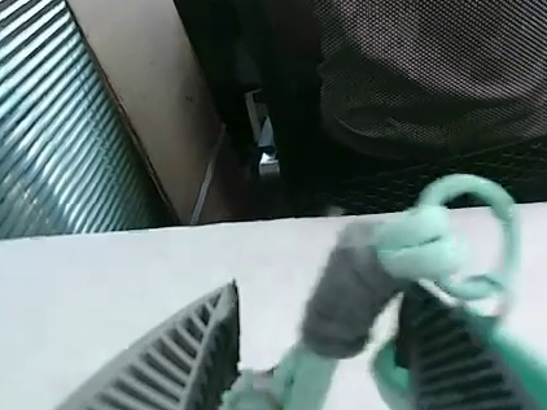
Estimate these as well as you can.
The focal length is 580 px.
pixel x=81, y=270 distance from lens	49.8 cm
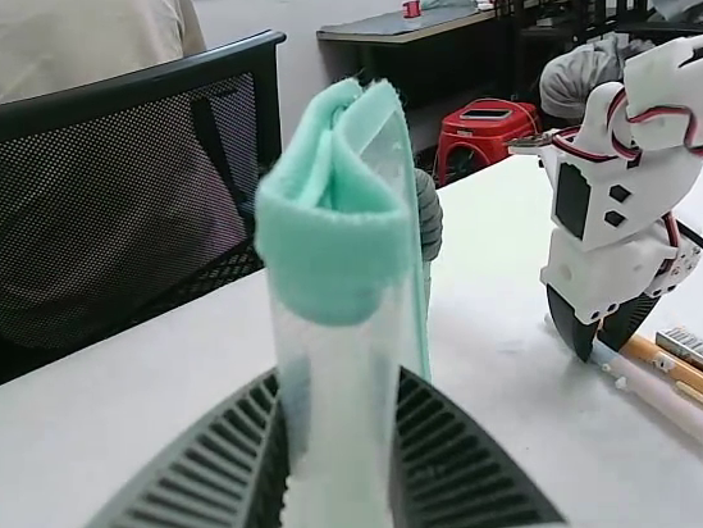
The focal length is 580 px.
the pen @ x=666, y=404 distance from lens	32.4 cm
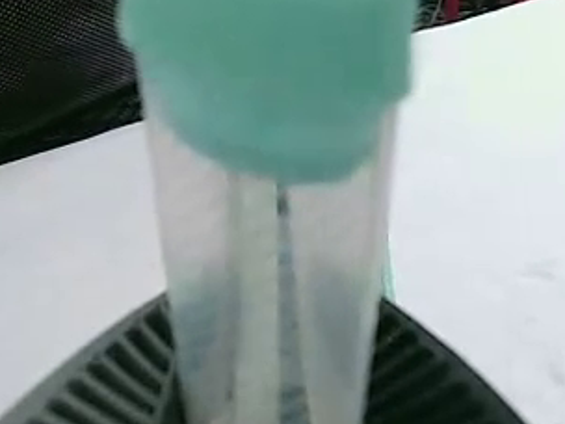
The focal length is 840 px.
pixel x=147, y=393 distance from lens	10.5 cm
